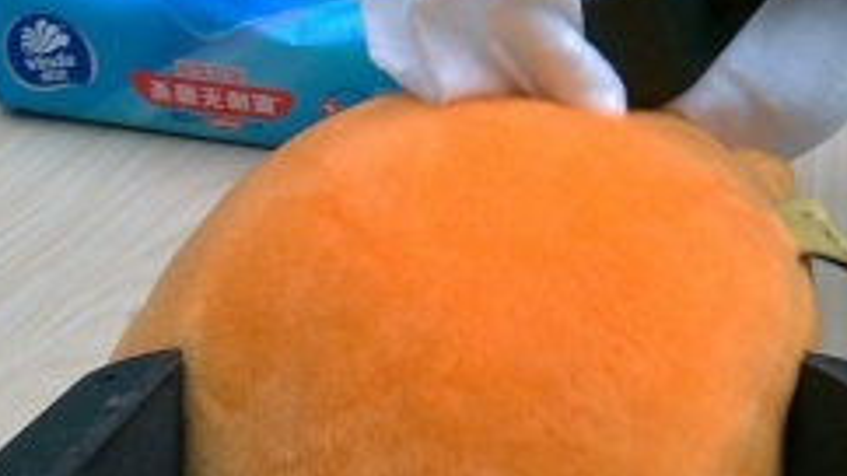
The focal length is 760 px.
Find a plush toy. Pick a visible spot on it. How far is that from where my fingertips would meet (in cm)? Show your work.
Where the fingertips would meet: pixel (481, 390), depth ≈ 11.4 cm
Plush toy: pixel (481, 306), depth ≈ 8.0 cm
Ahead = object depth − fingertip depth = 8.0 − 11.4 = -3.4 cm
Right of the fingertips ≈ -0.3 cm
Down from the fingertips ≈ -1.1 cm
Total distance = √(ahead² + right² + down²) = √((-3.4)² + (-0.3)² + (-1.1)²) = 3.6 cm
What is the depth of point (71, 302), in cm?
23.4
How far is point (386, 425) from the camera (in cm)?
7.9
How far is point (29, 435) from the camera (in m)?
0.070
